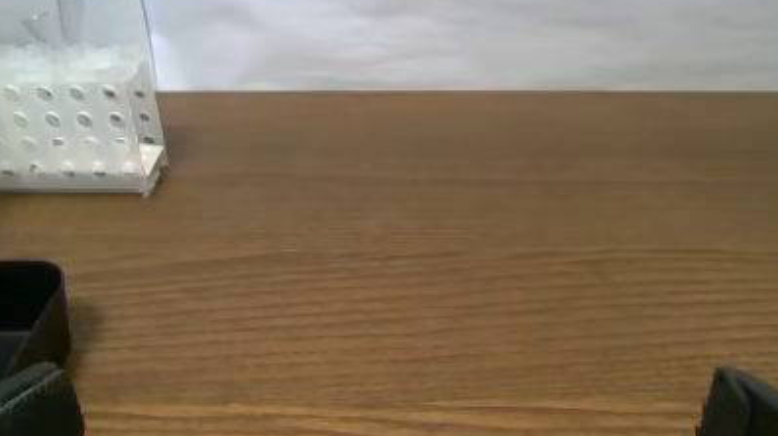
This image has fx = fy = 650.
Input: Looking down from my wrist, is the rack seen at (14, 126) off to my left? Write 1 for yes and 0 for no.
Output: 1
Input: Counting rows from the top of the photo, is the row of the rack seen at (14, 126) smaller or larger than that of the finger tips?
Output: smaller
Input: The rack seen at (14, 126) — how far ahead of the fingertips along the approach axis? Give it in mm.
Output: 341
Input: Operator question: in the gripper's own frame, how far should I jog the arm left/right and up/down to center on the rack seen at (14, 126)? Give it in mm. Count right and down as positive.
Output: (-267, 87)
